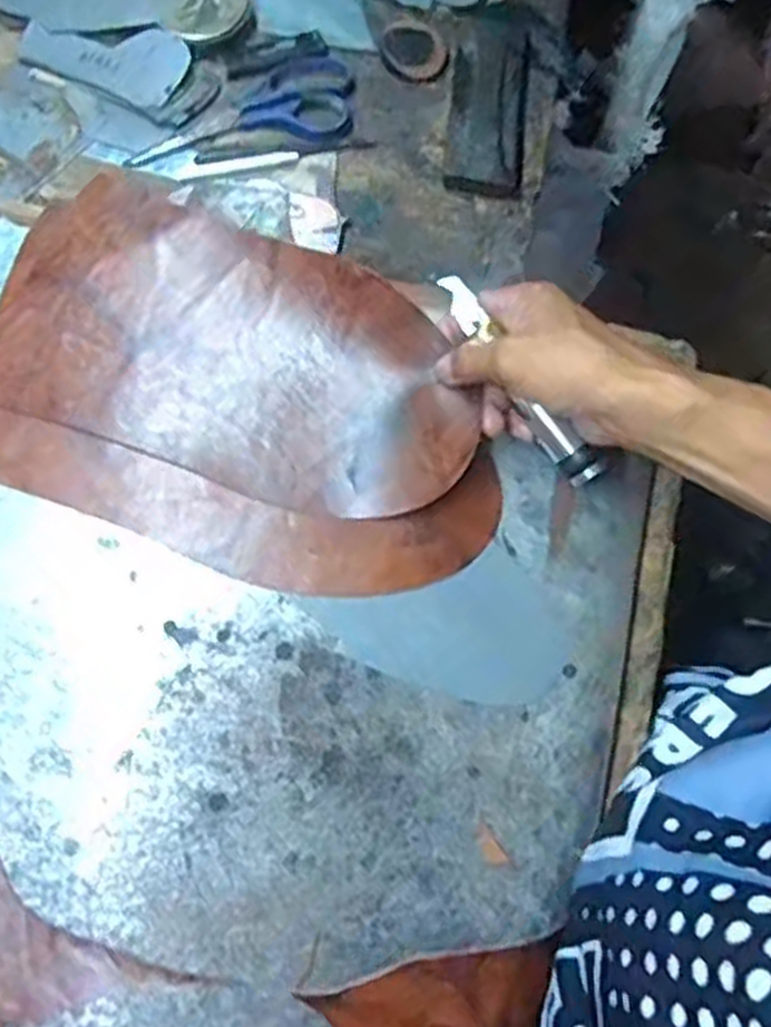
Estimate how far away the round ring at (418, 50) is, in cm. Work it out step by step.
Opposite edges: (378, 50), (448, 50)
Real size parallel to the image plane ≈ 5.4 cm
Apparent size = 448 − 378 = 70 px
Focal length ≈ 860 px
Distance from the camera = focal length × real size / apparent size = 860 × 5.4 / 70 = 66.3 cm
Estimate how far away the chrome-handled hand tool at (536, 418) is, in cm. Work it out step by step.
Opposite edges: (437, 281), (593, 480)
Real size parallel to the image plane ≈ 14.5 cm
Apparent size = √((593 − 437)² + (480 − 281)²) = 253 px
Distance from the camera = focal length × real size / apparent size = 860 × 14.5 / 253 = 49.3 cm
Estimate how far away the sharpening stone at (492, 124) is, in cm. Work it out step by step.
Opposite edges: (491, 31), (476, 196)
Real size parallel to the image plane ≈ 12.4 cm
Apparent size = √((491 − 476)² + (196 − 31)²) = 166 px
Distance from the camera = focal length × real size / apparent size = 860 × 12.4 / 166 = 64.2 cm
